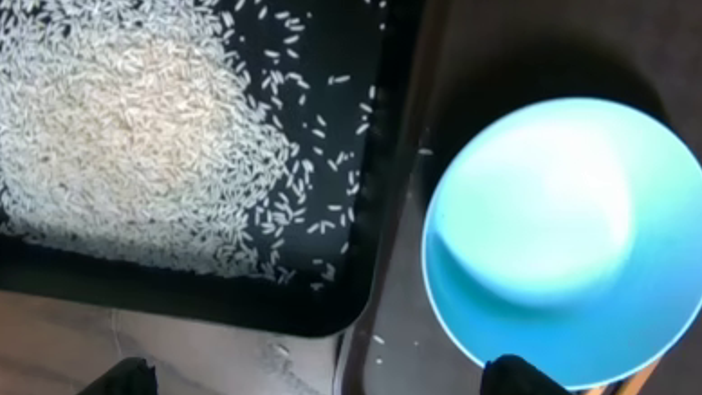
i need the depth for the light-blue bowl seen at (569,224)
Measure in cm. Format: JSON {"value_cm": 28.6}
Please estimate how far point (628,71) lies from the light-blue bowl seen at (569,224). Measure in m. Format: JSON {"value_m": 0.076}
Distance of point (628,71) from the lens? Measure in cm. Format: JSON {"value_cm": 27.8}
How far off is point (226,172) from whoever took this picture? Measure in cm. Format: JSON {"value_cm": 27.4}
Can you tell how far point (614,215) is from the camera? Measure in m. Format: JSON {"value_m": 0.284}
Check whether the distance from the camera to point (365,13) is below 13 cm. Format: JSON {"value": false}
